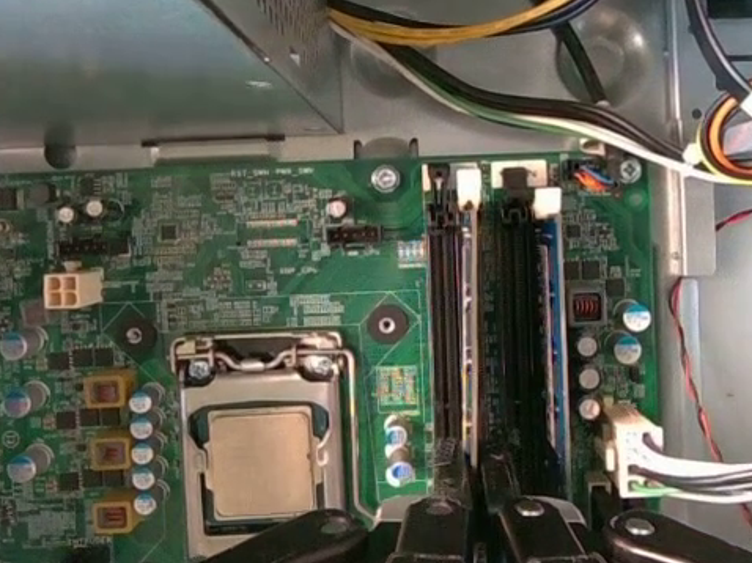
[INFO] the square silver processor seen at (261,477) width, estimated: 3.1 cm
[INFO] the green main board z-depth: 18.6 cm
[INFO] the square silver processor seen at (261,477) range from camera: 18.1 cm
